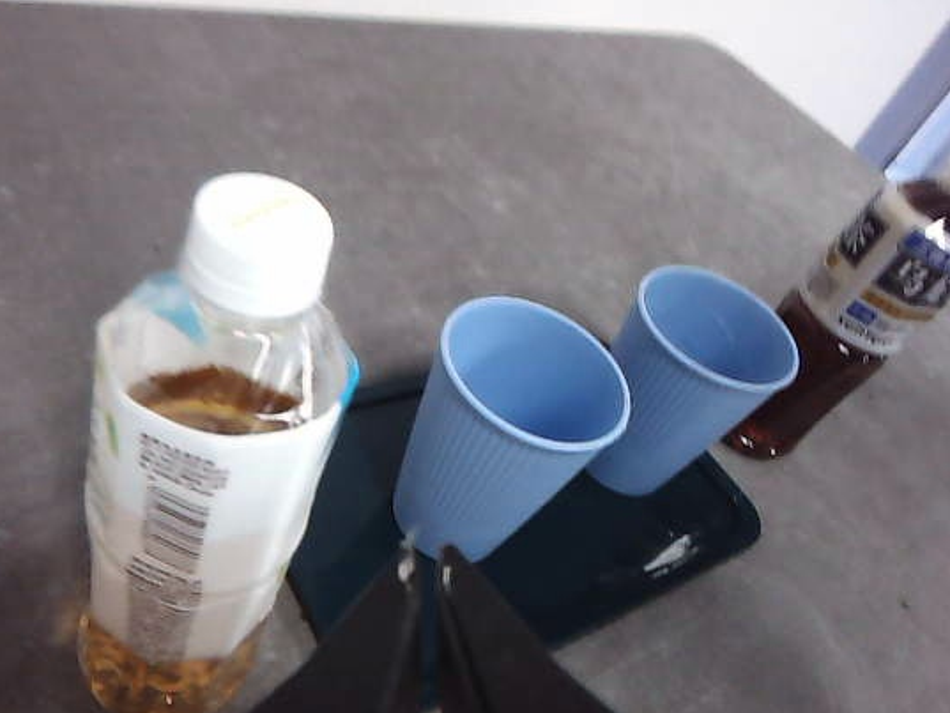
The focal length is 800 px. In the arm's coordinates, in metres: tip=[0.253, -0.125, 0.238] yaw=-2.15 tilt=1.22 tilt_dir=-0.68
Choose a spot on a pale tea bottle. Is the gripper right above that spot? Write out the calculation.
Pale tea bottle: at (213, 452)
Going straight down, the gripper lands: below the picture
Gap right in the picture ≈ -0.041 m
Gap up in the picture ≈ 0.053 m
Picture right, in the arm's axes = (cos(yaw), sin(yaw)) = (cos(-2.15), sin(-2.15)) = (-0.547, -0.837)
Picture up, in the arm's axes = (-sin(yaw), cos(yaw)) = (0.837, -0.547)
Move = gap right × picture right + gap up × picture up = -0.041 × (-0.547, -0.837) + 0.053 × (0.837, -0.547) = (0.067, 0.005) m
Target = tip + move = (0.253, -0.125) + (0.067, 0.005) = (0.320, -0.120) m
Length of the move = √(0.067² + 0.005²) = 0.067 m
Lined up (within 0.02 m)? 0.067 ≥ 0.02, so no
